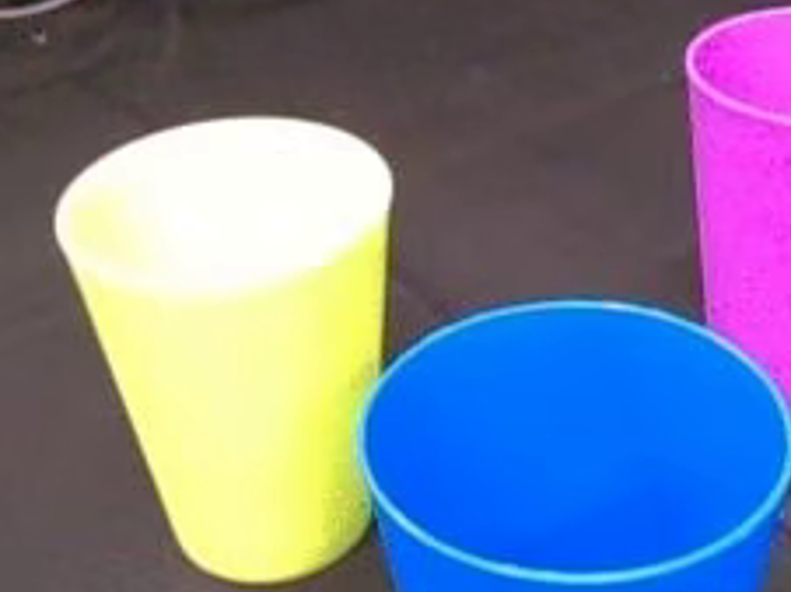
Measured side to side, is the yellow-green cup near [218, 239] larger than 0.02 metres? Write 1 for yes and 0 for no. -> 1
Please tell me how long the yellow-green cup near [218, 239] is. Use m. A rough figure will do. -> Roughly 0.10 metres
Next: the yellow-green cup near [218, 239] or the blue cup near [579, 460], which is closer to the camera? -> The blue cup
